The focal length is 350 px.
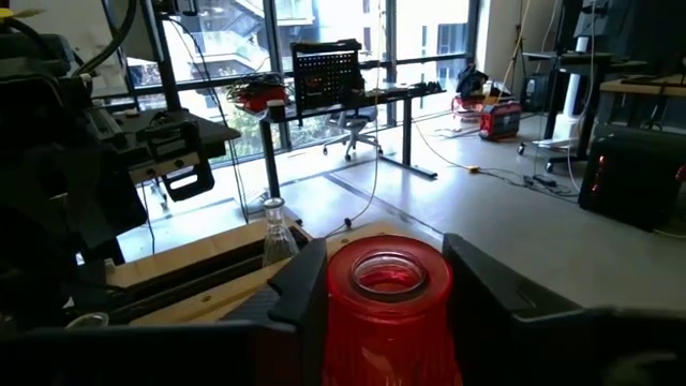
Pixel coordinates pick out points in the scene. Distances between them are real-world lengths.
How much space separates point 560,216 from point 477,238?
2.279ft

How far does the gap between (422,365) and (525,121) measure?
16.726 ft

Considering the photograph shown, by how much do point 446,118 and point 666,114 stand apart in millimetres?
2455

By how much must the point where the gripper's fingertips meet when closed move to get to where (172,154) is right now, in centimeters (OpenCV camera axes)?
(-14.4, -4.8, 15.0)

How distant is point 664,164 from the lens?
2.132 metres

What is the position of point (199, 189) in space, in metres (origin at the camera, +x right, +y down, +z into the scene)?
(-0.120, -0.004, 0.278)

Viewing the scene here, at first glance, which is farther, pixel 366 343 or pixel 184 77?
pixel 184 77

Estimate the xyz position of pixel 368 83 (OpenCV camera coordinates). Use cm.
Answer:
(14.6, -87.7, 275.6)

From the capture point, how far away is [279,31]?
3.529 m

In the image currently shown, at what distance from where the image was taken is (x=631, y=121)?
101.26 inches

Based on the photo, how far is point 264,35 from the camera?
3480mm

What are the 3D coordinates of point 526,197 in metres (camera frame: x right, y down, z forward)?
(1.367, 0.032, 2.673)

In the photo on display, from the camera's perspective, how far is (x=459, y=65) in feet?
16.460

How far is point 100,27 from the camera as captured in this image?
2.376 m

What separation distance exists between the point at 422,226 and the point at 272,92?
54.59 inches

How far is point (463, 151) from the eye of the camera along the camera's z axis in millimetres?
3693

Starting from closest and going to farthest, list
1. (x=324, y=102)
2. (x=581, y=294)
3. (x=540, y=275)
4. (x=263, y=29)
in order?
(x=581, y=294) < (x=540, y=275) < (x=324, y=102) < (x=263, y=29)

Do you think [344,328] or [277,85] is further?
[277,85]

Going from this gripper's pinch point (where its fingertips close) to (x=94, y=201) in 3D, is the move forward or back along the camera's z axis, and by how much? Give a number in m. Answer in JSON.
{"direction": "forward", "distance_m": 0.091}

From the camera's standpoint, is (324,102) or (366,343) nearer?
(366,343)

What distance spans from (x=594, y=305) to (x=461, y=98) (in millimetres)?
3525

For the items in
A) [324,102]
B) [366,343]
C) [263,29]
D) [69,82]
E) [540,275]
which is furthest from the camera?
[263,29]

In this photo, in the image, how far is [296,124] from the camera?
3780mm

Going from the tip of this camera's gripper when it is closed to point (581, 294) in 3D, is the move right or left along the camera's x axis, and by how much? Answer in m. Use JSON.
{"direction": "right", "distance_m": 1.132}

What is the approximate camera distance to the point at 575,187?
276.8 centimetres

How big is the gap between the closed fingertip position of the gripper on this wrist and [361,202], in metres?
2.632

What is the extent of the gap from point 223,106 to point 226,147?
2685 mm
